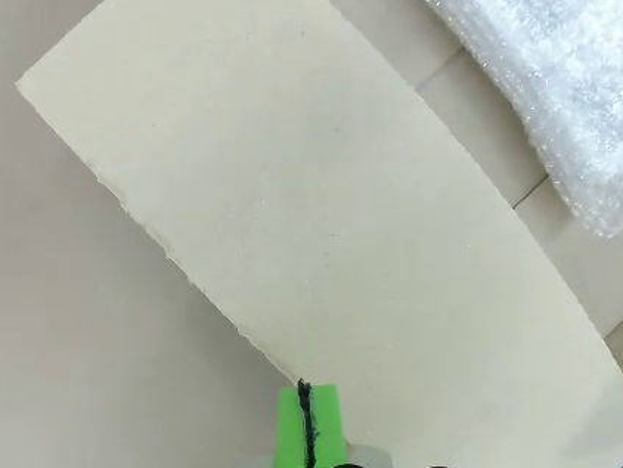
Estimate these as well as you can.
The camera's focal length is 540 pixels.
**distance from camera to point (x=557, y=245)? No need to be exact.**
12 inches

**distance from camera to point (x=380, y=377)? No need to be exact.**
8 inches

**distance from camera to point (x=418, y=251)? No need to be exact.**
8 inches

**distance from camera to point (x=529, y=201)? No need to be exact.**
12 inches

**distance from camera to point (x=73, y=195)? No need to be exact.**
13 inches

**distance from camera to point (x=614, y=448)? No need to be exact.**
9 inches

